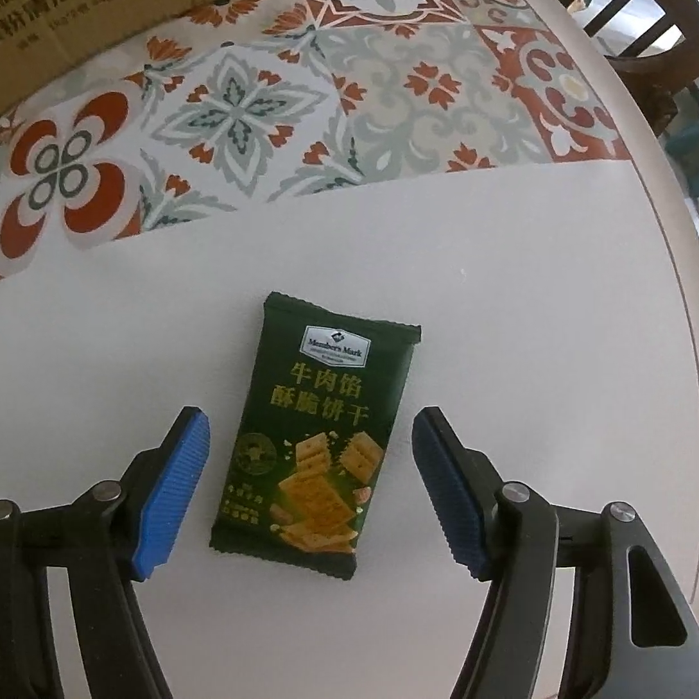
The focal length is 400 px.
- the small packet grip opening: 5 cm.
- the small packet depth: 12 cm.
